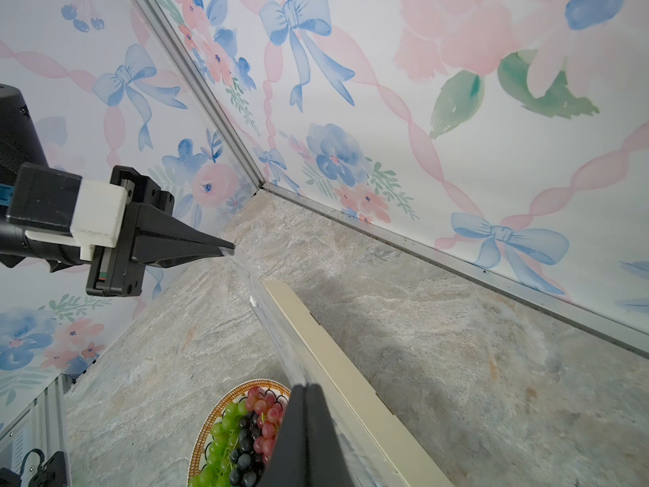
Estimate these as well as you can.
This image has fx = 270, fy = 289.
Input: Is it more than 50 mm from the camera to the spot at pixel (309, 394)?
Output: Yes.
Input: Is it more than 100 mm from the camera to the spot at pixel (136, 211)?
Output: Yes.
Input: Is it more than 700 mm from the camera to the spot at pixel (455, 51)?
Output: No.
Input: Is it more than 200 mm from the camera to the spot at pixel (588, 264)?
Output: Yes.
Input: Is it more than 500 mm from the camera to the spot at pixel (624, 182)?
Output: No.
